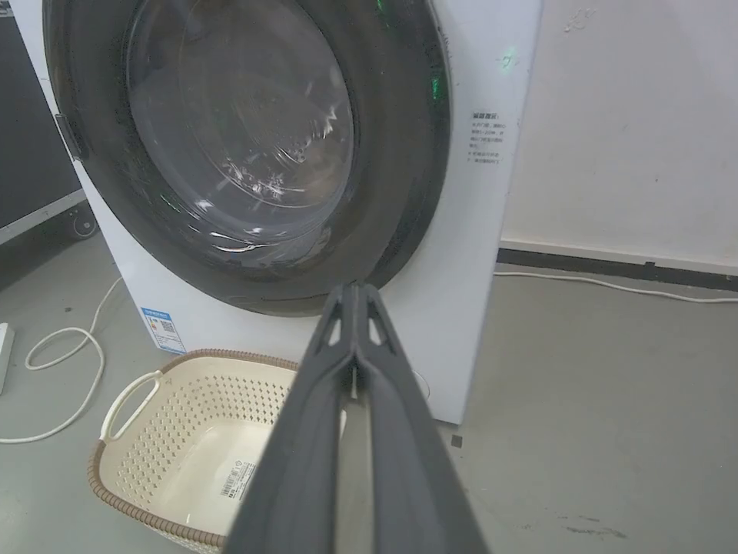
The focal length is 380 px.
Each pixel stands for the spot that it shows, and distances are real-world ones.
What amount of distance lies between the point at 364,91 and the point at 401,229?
0.130 metres

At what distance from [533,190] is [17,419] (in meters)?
1.155

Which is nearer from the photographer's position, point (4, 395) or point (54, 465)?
point (54, 465)

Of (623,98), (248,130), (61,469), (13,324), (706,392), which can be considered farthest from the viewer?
(13,324)

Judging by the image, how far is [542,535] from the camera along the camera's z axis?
486 mm

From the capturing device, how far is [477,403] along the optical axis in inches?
25.90

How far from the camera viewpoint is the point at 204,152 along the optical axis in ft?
1.708

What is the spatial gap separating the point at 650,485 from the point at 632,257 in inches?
20.19

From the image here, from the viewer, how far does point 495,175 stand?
387 millimetres

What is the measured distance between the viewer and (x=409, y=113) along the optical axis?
336 millimetres

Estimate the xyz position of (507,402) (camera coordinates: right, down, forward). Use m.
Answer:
(0.245, 0.220, 0.657)

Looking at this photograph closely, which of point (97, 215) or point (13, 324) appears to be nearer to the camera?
point (97, 215)

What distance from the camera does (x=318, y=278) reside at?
1.494ft

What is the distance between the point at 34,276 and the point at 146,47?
96.6cm

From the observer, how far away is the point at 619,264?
0.883 m

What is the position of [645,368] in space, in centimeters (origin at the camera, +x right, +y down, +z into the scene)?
(51.8, 17.1, 70.7)

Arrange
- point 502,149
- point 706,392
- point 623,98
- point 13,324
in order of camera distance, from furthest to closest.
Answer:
point 13,324 > point 623,98 > point 706,392 > point 502,149

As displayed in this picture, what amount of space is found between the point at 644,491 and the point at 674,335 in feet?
1.235

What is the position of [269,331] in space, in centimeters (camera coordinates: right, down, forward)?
(-16.2, 8.8, 60.6)

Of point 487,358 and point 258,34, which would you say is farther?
point 487,358

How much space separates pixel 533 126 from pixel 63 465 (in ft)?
3.563

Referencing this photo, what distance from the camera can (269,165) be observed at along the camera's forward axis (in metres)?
0.496

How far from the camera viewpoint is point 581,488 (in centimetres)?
53.4
